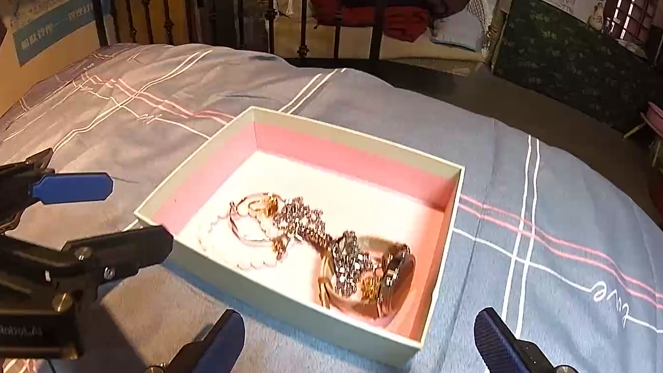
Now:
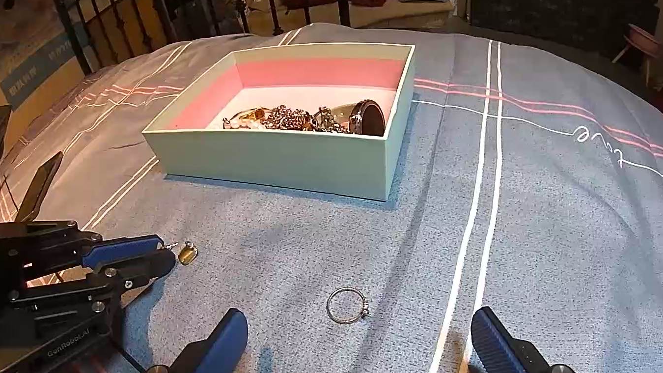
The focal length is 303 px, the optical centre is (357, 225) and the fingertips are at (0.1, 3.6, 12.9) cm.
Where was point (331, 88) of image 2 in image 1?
[359, 184]
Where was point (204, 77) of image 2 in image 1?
[215, 139]
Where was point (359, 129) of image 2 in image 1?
[390, 294]
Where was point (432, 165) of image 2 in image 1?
[452, 330]
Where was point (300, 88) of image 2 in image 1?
[323, 172]
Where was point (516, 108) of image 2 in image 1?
[544, 250]
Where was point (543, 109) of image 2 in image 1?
[569, 253]
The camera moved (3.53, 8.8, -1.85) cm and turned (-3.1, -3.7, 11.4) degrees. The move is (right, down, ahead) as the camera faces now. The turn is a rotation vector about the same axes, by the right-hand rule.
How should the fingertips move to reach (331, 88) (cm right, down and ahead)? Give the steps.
Same point in image 1: (359, 184)
Lens distortion: too large to triangulate
Depth by eye ≈ 28.5 cm
Right of the camera ≈ -2.6 cm
Down from the camera ≈ -13.9 cm
From the fingertips = (right, down, depth) − fingertips = (-2.6, -13.9, 28.5) − (0.1, 3.6, 12.9) = (-2.7, -17.5, 15.6) cm
Would closing now pinch that exact spot? no
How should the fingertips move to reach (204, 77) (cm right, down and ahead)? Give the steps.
Same point in image 1: (215, 139)
Lens distortion: too large to triangulate
Depth by eye ≈ 24.7 cm
Right of the camera ≈ -15.3 cm
Down from the camera ≈ -14.7 cm
From the fingertips = (right, down, depth) − fingertips = (-15.3, -14.7, 24.7) − (0.1, 3.6, 12.9) = (-15.4, -18.3, 11.8) cm
Would closing now pinch that exact spot? no
